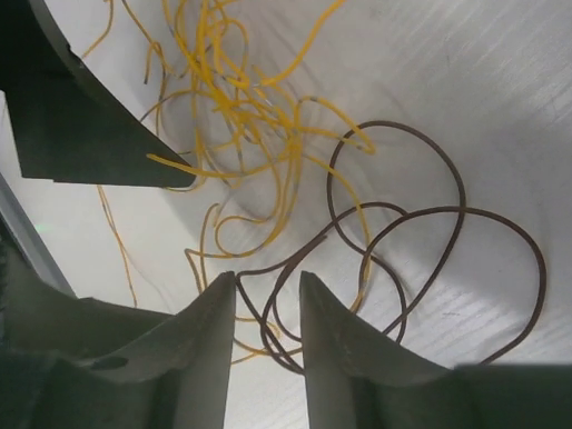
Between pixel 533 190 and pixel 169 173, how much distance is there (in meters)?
0.16

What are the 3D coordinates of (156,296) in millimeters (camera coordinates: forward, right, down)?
(273, -84, 52)

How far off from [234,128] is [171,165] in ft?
0.12

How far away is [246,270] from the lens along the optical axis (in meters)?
0.22

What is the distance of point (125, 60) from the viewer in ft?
0.77

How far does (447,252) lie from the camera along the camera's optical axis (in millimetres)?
158

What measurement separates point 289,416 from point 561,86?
0.19 meters

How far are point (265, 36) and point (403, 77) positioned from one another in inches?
2.43

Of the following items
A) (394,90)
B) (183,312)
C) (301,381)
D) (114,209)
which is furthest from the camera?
(114,209)

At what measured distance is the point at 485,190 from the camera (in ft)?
0.48

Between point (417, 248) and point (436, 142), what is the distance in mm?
40

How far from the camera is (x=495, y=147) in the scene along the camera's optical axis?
0.14 m

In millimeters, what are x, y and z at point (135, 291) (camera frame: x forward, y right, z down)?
(288, -102, 52)

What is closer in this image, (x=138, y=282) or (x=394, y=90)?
(x=394, y=90)

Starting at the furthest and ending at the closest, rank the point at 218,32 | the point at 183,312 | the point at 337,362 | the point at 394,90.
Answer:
the point at 218,32 → the point at 394,90 → the point at 183,312 → the point at 337,362

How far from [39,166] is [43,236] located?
0.20m

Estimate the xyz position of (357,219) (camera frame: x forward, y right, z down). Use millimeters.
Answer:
(176, 29, 2)

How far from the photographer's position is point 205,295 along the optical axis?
0.12 m

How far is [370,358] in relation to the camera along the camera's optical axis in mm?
78

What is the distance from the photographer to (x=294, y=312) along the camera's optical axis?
20.8cm

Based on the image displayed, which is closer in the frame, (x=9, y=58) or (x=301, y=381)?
(x=9, y=58)

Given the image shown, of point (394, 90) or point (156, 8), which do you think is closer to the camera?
point (394, 90)

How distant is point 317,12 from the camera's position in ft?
0.54
